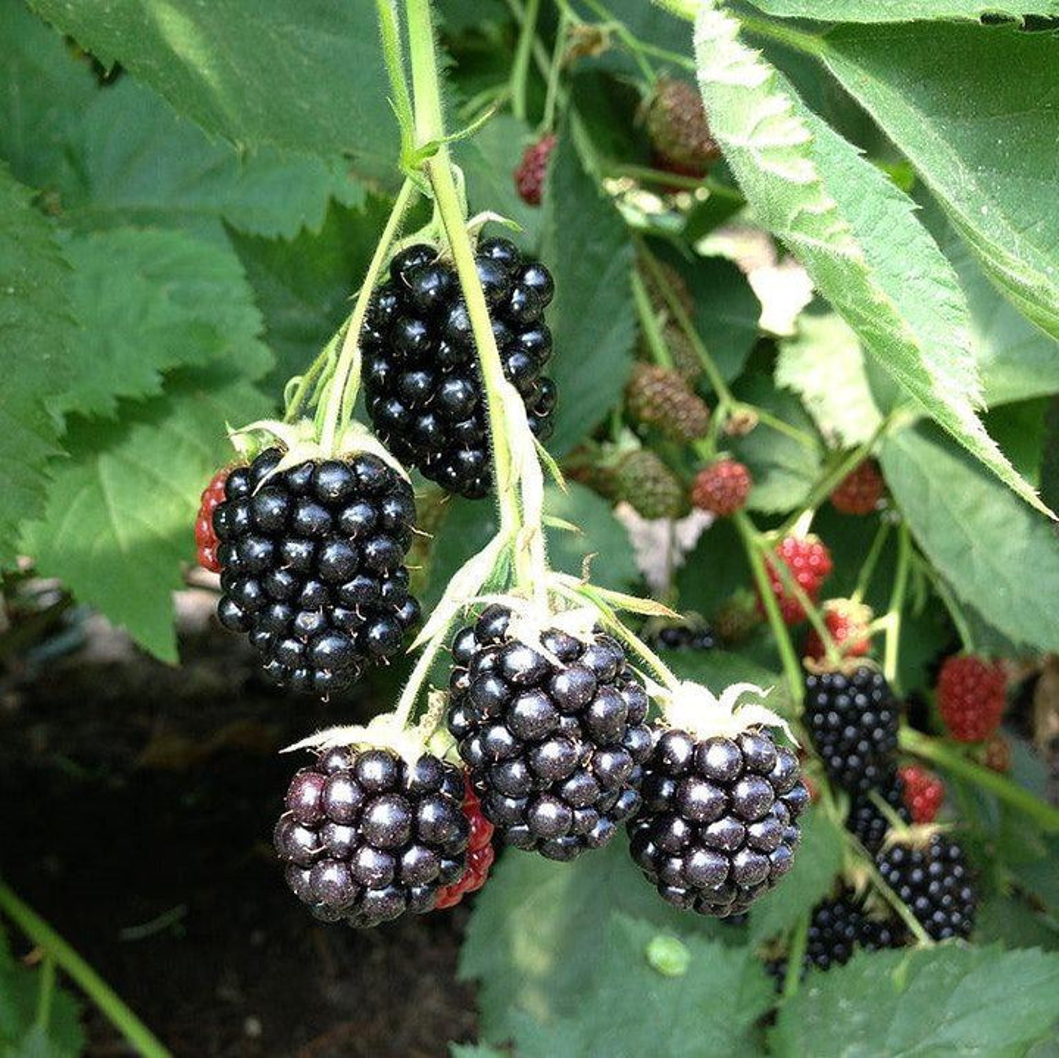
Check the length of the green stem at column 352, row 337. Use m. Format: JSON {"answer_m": 0.028}
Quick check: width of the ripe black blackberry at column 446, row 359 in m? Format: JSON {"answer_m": 0.020}
